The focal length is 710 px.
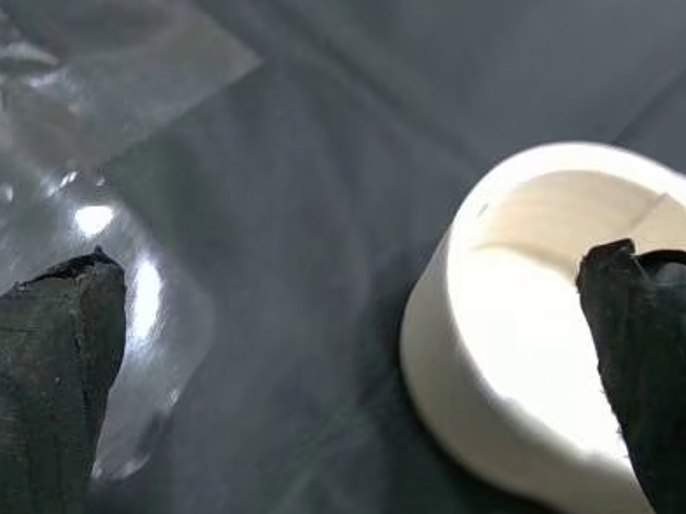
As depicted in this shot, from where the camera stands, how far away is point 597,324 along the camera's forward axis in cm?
10.2

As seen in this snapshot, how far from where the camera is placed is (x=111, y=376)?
0.10 meters

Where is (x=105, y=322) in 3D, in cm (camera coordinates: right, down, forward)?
(-3.0, 0.8, 8.9)

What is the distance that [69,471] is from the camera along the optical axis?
3.57 inches

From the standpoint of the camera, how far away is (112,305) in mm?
94

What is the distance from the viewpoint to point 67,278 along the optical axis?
95mm

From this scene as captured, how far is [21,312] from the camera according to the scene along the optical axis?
3.40 inches

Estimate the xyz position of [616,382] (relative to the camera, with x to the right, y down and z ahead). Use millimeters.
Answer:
(36, 16, 96)

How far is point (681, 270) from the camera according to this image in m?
0.10

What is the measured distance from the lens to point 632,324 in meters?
0.09

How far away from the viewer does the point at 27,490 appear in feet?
0.26
